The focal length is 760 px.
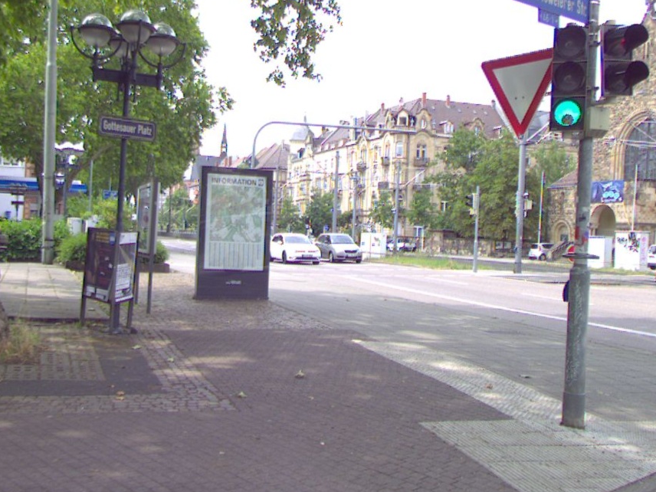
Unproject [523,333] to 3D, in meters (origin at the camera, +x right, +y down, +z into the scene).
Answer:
(2.86, 1.25, 11.61)

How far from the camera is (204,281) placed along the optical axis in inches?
547

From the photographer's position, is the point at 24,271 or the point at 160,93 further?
the point at 160,93

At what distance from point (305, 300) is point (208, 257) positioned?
6.73 ft

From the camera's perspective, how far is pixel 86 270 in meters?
9.64

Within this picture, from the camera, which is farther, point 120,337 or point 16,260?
point 16,260

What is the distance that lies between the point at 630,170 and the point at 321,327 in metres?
65.2

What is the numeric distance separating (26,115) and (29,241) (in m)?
20.5

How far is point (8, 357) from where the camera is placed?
726 centimetres

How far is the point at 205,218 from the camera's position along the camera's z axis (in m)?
13.9

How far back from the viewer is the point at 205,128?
2144 inches

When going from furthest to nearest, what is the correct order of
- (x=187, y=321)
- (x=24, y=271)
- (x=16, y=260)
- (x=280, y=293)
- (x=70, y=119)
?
(x=70, y=119) → (x=16, y=260) → (x=24, y=271) → (x=280, y=293) → (x=187, y=321)

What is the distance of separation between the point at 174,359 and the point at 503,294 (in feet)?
47.6

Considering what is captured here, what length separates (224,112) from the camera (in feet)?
182

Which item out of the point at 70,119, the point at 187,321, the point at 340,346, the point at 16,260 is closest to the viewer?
the point at 340,346

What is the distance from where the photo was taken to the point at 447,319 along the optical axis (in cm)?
1297

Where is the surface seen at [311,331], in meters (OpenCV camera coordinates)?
(-0.24, 1.09, 10.18)

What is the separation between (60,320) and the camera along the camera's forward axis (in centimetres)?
981

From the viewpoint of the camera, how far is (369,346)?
30.6ft

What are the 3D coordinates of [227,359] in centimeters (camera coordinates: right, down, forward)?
(-109, 115, 803)

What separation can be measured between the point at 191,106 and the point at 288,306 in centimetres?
4315

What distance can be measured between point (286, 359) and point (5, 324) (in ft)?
9.90
